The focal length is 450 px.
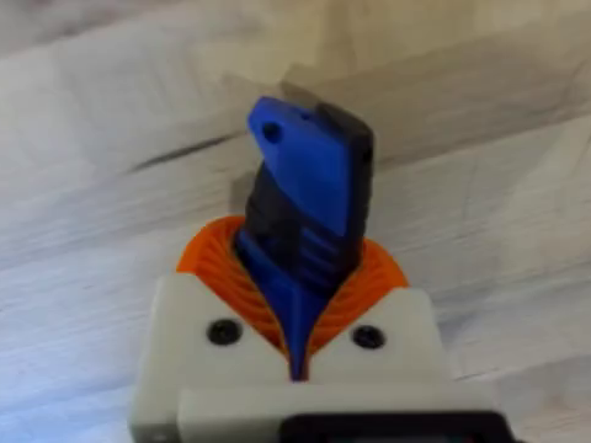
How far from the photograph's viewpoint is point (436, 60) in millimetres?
199

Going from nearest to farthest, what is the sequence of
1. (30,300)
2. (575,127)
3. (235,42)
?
(235,42) → (575,127) → (30,300)

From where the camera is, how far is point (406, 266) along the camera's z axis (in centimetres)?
24.4

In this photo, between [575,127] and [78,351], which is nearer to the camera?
[575,127]

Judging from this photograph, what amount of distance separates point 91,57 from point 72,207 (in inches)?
2.91

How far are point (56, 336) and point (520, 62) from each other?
0.276m

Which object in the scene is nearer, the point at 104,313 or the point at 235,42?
the point at 235,42

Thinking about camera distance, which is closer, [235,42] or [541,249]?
[235,42]

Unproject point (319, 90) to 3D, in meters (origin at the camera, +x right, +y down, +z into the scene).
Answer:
(0.011, -0.059, 0.203)

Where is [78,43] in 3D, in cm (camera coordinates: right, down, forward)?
(-9.3, -7.6, 18.9)

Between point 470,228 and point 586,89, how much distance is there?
83mm

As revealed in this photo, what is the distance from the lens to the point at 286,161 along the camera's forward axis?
164 millimetres

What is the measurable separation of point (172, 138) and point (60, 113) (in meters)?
0.051

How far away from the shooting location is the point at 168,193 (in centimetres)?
22.1

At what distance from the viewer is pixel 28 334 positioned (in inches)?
9.85

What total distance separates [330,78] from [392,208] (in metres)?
0.073

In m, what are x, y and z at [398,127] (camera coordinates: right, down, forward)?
(0.048, -0.044, 0.212)

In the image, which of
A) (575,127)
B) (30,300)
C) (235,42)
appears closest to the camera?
(235,42)

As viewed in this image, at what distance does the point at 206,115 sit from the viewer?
0.205 metres

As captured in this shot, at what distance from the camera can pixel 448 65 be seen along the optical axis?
7.90 inches

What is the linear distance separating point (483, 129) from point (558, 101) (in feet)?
0.117

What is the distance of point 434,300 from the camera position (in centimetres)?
25.4

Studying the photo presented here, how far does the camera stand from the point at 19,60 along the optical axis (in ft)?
0.628
